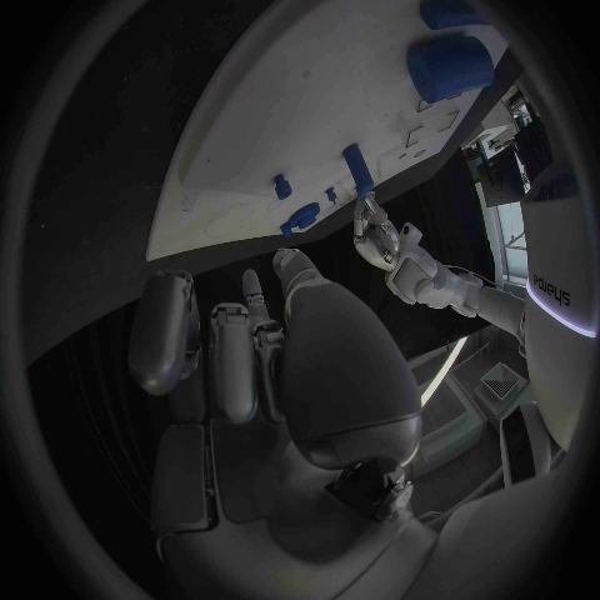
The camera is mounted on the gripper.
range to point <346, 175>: 21.9 centimeters
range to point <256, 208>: 19.1 centimeters
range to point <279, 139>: 8.7 centimeters
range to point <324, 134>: 9.9 centimeters
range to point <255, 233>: 27.2 centimeters
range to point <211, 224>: 16.7 centimeters
